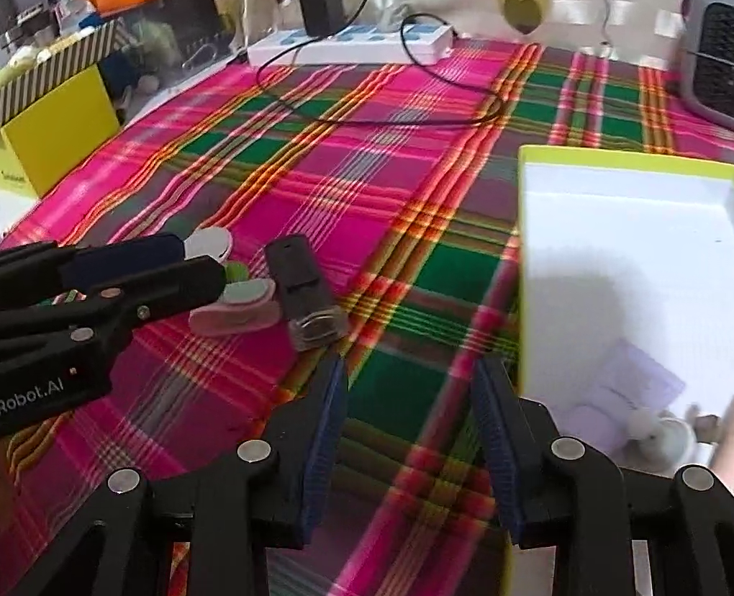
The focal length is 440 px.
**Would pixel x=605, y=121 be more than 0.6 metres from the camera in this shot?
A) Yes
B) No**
B

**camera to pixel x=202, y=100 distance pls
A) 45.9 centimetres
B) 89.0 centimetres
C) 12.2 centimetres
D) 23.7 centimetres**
A

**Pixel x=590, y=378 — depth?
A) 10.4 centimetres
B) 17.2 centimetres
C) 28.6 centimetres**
B

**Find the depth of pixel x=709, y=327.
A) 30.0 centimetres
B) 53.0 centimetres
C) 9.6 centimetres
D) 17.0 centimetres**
D

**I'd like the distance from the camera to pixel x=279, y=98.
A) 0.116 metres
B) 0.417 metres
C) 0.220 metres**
B

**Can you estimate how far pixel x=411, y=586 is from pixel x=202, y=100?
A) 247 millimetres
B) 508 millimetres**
B

